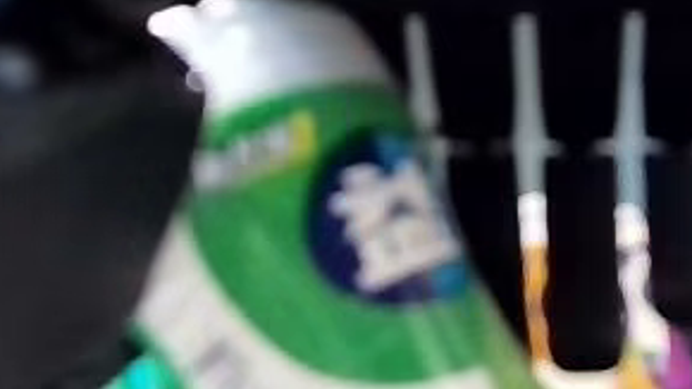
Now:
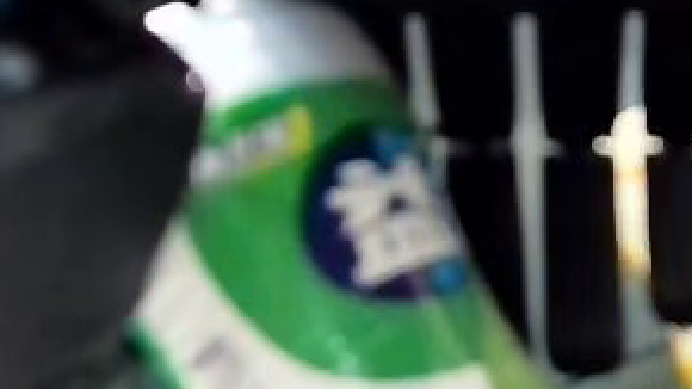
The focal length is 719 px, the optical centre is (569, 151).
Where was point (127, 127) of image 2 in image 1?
on the gripper
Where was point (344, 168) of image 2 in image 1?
moved
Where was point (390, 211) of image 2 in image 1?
moved
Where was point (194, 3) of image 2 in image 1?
on the gripper
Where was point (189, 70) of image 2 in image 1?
on the gripper
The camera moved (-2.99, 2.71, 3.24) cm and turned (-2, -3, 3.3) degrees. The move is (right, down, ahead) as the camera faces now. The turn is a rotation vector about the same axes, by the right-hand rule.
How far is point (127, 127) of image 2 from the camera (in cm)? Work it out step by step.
In image 1: it moves with the camera, so can't triangulate
Depth by eye ≈ 7.1 cm
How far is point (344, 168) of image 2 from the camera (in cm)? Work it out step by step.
In image 1: it moved, so can't triangulate
Depth by eye ≈ 9.0 cm
